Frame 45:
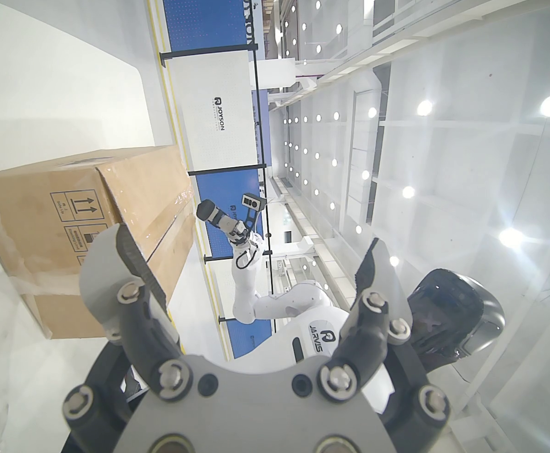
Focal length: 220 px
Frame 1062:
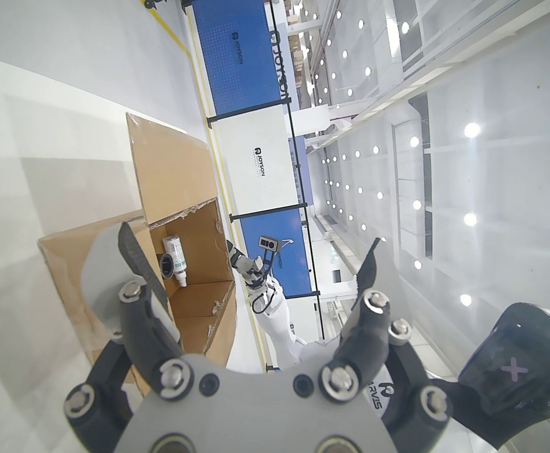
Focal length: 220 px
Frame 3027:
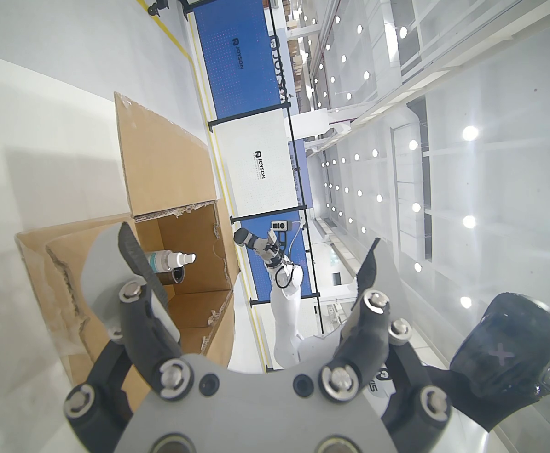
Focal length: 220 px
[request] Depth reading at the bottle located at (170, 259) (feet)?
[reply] 1
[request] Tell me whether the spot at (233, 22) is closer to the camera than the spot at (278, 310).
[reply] No
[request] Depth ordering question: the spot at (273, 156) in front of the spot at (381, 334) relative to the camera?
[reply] No
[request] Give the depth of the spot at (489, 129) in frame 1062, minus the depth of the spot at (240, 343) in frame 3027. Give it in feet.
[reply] 2
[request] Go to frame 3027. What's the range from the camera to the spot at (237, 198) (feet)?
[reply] 10
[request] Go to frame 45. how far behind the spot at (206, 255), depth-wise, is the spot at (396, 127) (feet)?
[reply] 3
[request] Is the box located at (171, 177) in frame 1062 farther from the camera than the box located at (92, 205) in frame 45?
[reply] Yes
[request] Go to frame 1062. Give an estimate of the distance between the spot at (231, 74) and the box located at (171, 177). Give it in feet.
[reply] 10
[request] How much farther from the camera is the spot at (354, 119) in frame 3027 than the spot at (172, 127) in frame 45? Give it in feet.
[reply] 10
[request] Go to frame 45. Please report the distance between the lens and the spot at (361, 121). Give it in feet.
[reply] 18
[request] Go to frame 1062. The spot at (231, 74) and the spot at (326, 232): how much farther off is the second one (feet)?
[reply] 15
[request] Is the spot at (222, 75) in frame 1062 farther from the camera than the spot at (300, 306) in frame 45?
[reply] Yes
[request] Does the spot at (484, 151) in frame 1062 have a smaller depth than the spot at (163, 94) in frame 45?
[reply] No
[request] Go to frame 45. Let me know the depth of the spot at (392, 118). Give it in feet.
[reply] 15
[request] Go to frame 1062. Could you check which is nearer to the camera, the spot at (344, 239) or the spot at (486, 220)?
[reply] spot at (486, 220)
